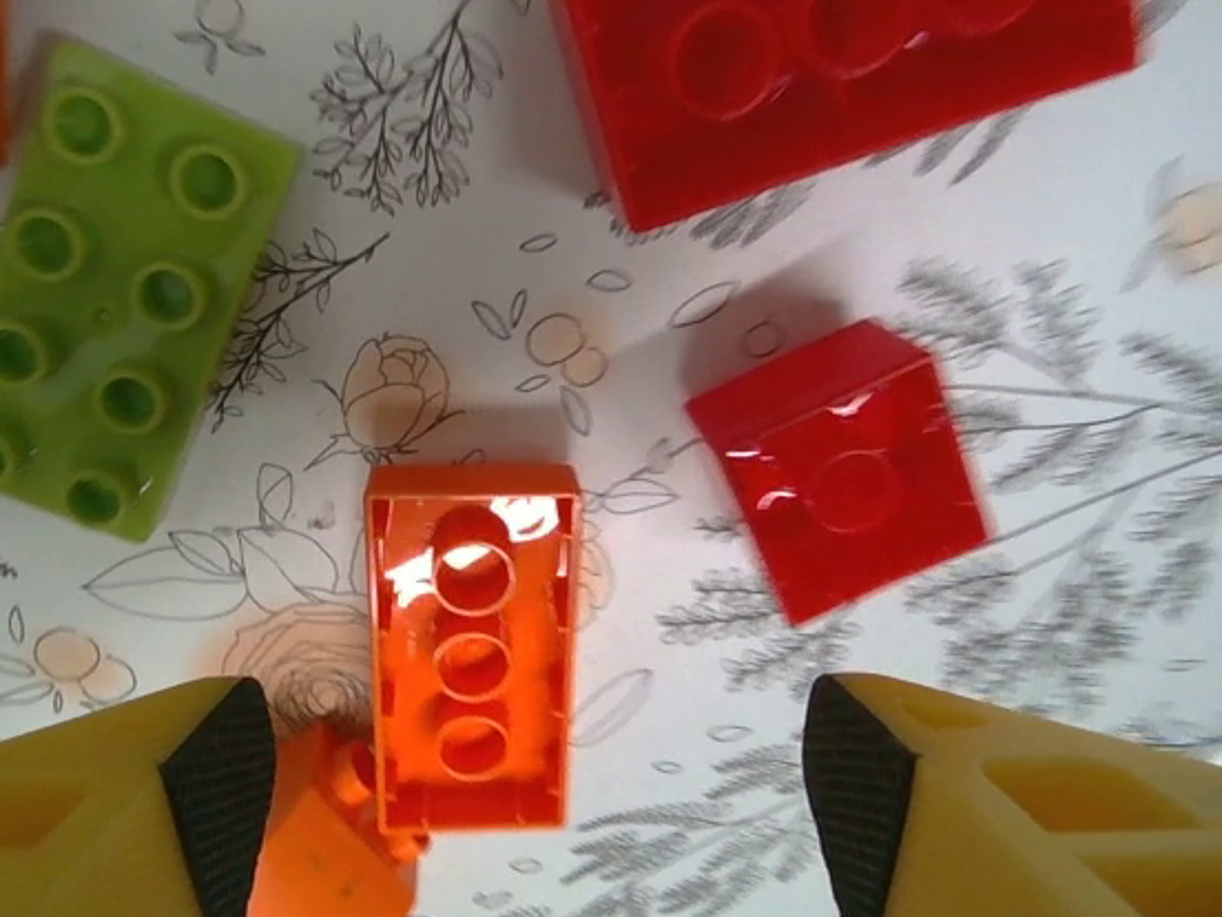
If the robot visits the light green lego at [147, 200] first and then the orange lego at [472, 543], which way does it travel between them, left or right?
right
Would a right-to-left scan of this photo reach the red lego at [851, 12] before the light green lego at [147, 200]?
yes
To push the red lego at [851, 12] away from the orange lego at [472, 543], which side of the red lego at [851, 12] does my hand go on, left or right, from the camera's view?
left
